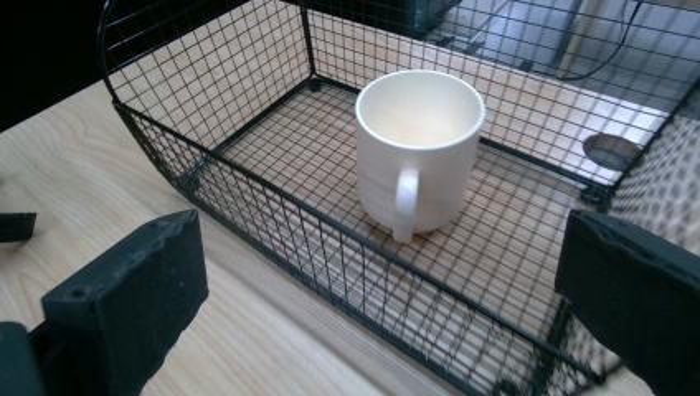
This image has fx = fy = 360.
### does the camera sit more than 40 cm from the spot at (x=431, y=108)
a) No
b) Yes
a)

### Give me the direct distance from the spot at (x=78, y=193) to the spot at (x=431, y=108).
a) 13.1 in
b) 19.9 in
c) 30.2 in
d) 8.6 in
a)

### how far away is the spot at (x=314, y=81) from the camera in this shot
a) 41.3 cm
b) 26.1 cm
a)

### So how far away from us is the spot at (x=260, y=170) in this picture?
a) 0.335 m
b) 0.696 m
a)

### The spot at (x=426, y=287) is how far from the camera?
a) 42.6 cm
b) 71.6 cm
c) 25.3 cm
c)

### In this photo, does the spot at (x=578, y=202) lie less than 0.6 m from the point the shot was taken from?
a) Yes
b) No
a)

